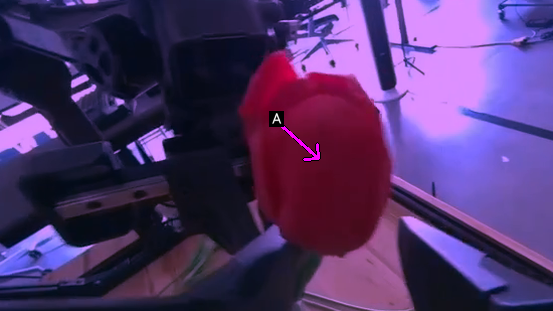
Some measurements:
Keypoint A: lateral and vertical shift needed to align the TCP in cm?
Left by 1.2cm, then up by 3.7cm.
